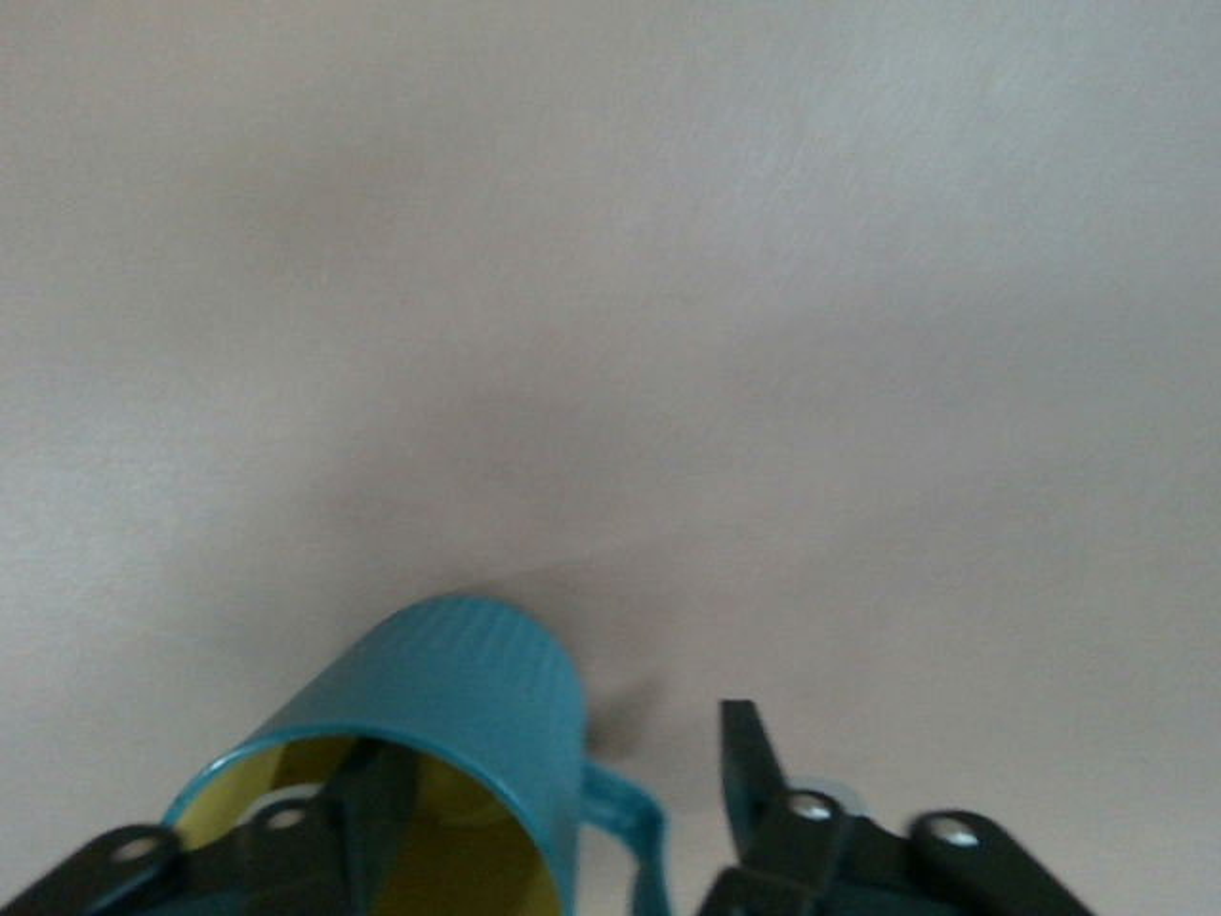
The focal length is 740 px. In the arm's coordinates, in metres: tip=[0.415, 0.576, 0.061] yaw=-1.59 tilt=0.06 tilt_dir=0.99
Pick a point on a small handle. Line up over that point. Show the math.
Small handle: at (640, 840)
Where the gripper would land: (589, 634)
Gap right in the picture ≈ 0.016 m
Gap up in the picture ≈ -0.050 m
Picture right, in the arm's axes = (cos(yaw), sin(yaw)) = (cos(-1.59), sin(-1.59)) = (-0.019, -1.000)
Picture up, in the arm's axes = (-sin(yaw), cos(yaw)) = (1.000, -0.019)
Move = gap right · picture right + gap up · picture up = 0.016 · (-0.019, -1.000) + (-0.050) · (1.000, -0.019) = (-0.050, -0.015) m
Goal = tip + move = (0.415, 0.576) + (-0.050, -0.015) = (0.365, 0.561) m
Length of the move = √((-0.050)² + (-0.015)²) = 0.052 m
Lined up to begin with (within 0.02 m)? 0.052 ≥ 0.02, so no
